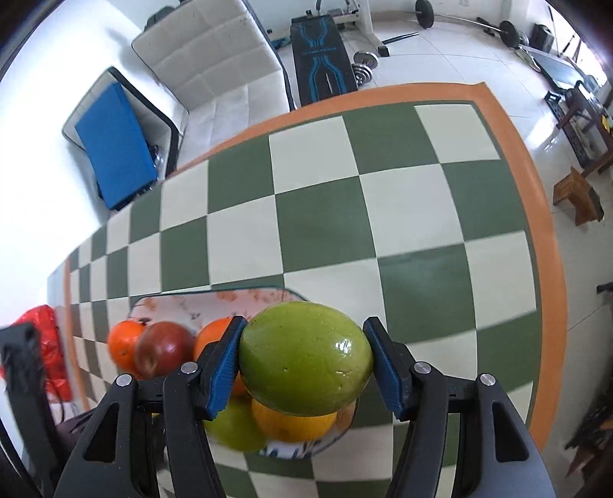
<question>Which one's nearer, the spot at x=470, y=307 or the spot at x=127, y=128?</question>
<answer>The spot at x=470, y=307</answer>
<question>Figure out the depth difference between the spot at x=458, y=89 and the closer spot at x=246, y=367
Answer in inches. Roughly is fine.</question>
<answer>3 inches</answer>
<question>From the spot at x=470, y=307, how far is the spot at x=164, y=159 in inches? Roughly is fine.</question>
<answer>38 inches</answer>
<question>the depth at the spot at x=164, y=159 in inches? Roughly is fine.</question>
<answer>28 inches</answer>
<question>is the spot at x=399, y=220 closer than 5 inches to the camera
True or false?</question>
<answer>False</answer>
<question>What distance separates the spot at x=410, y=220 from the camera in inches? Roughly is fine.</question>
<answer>7 inches</answer>
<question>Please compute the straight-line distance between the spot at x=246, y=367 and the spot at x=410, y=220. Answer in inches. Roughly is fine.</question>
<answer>6 inches</answer>
